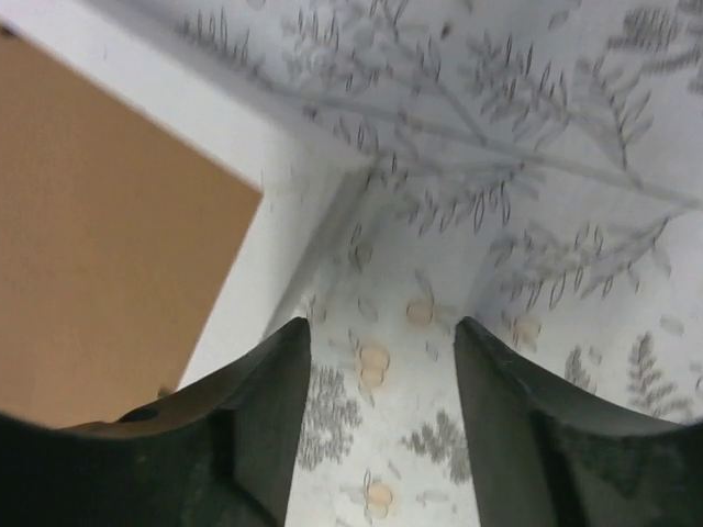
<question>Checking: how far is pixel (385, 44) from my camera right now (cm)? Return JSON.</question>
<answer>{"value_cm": 13}</answer>
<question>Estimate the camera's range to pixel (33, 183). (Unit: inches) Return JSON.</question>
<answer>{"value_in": 7}</answer>
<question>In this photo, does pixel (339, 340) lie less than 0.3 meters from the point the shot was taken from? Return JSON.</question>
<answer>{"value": true}</answer>
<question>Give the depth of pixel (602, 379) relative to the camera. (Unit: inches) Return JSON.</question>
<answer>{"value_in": 6}</answer>
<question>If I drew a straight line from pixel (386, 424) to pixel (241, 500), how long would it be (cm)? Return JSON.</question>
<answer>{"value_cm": 10}</answer>
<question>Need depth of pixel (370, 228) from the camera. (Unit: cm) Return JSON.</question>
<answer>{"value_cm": 15}</answer>
